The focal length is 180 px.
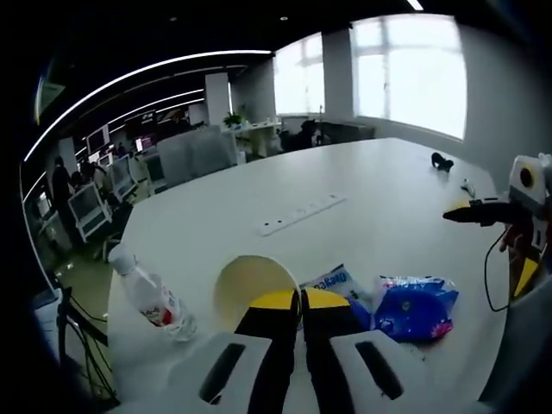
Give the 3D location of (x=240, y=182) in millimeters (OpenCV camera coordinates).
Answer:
(-218, -123, 711)

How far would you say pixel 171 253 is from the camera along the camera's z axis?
14.53 inches

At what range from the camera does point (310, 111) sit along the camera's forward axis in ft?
10.63

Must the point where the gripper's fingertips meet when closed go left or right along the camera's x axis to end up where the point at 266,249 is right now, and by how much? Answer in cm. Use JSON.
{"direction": "left", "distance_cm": 5.5}

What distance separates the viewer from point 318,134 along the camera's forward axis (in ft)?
9.26

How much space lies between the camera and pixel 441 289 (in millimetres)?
199

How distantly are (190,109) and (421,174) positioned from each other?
617.8 cm

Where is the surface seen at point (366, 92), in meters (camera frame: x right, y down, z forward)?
(1.075, -1.795, 2.151)

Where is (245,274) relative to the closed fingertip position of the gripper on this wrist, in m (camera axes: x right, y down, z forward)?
(-0.035, -0.003, 0.008)

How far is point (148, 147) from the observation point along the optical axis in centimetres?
218.1

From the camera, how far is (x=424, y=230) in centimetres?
38.6

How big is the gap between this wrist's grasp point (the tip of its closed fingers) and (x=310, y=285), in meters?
0.17

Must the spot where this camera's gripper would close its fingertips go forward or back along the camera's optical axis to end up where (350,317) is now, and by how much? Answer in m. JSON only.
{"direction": "back", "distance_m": 0.054}

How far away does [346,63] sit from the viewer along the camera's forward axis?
206.2 cm

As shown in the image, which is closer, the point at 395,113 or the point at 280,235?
the point at 280,235

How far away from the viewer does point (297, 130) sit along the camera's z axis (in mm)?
2621

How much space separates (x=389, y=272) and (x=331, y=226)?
182 mm

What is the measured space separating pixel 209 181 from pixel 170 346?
0.70m

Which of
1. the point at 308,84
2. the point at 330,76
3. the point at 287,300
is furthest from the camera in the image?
the point at 308,84

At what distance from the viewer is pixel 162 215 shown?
1.743 ft

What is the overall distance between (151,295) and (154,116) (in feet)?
10.78

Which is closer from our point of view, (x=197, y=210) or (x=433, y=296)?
(x=433, y=296)

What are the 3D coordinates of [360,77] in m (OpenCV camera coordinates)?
(1.014, -2.061, 2.079)

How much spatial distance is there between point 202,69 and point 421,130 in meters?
5.14

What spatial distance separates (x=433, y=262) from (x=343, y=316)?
14.13 inches

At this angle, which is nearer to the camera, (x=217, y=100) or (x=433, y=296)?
(x=433, y=296)

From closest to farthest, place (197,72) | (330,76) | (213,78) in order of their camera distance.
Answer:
(330,76), (197,72), (213,78)
